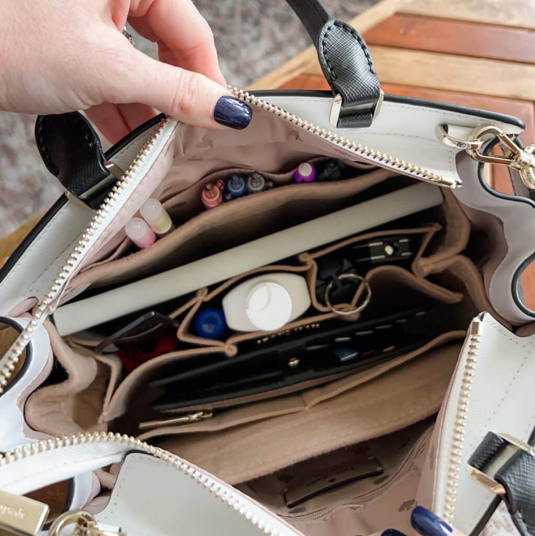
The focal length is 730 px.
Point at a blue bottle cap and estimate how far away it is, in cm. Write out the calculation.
Pixel: (210, 323)
Endpoints: (194, 319), (226, 327)
Size in pixels = sqrt((226 - 194)^2 + (327 - 319)^2) = 33 px
Real size ≈ 2.0 cm
Depth = focal length * real size / size in pixels = 730 * 2.0 / 33 = 44.2 cm
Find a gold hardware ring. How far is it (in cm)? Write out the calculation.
Pixel: (356, 308)
Endpoints: (327, 306), (369, 284)
Size in pixels = sqrt((369 - 327)^2 + (306 - 284)^2) = 47 px
Real size ≈ 2.9 cm
Depth = focal length * real size / size in pixels = 730 * 2.9 / 47 = 45.0 cm
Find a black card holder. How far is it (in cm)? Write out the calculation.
Pixel: (292, 361)
Endpoints: (153, 404), (421, 331)
Size in pixels = sqrt((421 - 153)^2 + (404 - 331)^2) = 278 px
Real size ≈ 17.0 cm
Depth = focal length * real size / size in pixels = 730 * 17.0 / 278 = 44.6 cm
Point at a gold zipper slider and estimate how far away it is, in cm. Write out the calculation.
Pixel: (177, 420)
Endpoints: (139, 426), (213, 414)
Size in pixels = sqrt((213 - 139)^2 + (426 - 414)^2) = 75 px
Real size ≈ 4.5 cm
Depth = focal length * real size / size in pixels = 730 * 4.5 / 75 = 43.8 cm
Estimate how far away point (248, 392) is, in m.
0.436
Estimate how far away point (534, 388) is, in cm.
37.4
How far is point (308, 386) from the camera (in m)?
0.448
